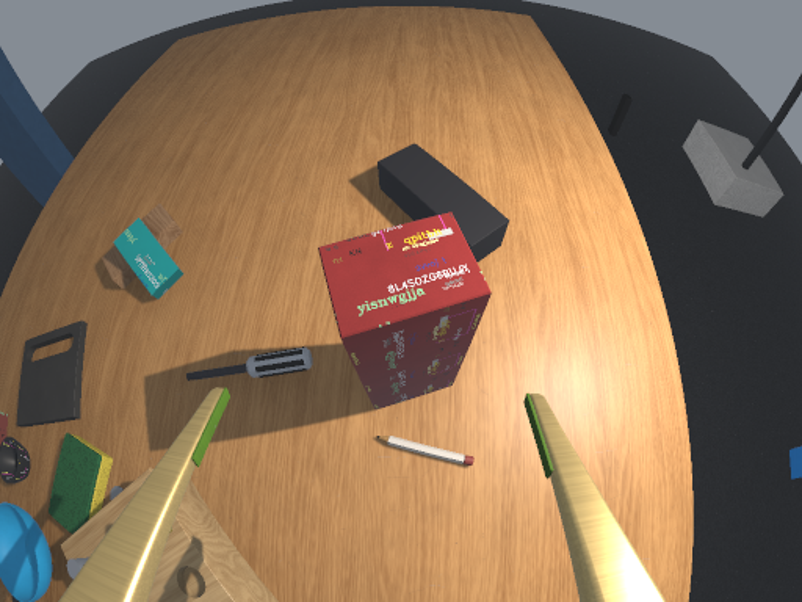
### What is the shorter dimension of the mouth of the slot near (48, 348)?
1.0 in

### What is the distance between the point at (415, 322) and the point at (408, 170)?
10.5 in

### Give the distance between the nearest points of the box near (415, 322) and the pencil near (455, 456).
0.9 in

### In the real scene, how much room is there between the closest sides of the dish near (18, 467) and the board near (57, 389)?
0.9 in

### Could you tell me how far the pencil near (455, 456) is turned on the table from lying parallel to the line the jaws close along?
16 deg

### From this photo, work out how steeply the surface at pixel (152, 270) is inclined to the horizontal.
23 deg

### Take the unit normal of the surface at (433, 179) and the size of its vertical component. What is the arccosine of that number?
0 deg

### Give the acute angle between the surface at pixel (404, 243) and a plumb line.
90 deg

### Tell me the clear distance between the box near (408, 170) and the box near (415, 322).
3.1 in

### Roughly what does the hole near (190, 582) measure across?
1.1 in

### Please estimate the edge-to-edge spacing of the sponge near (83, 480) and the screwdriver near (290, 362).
5.4 in

